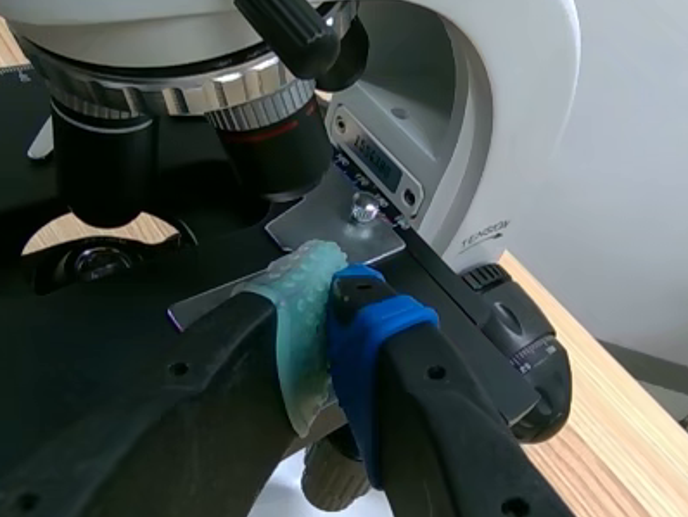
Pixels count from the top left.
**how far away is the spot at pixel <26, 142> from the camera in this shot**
Close to 18.3 centimeters.

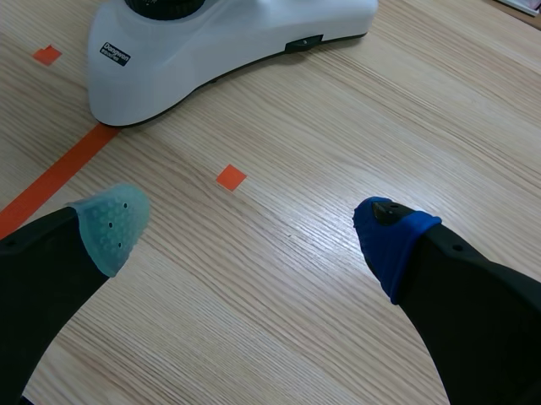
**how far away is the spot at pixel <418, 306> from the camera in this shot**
Close to 9.5 centimeters.

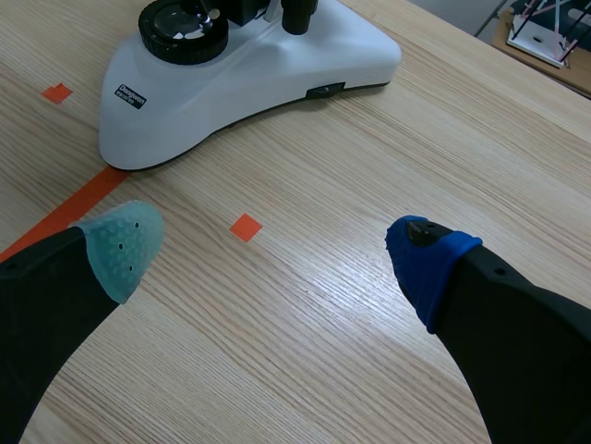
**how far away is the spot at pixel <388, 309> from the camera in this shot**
Close to 28.6 centimeters.

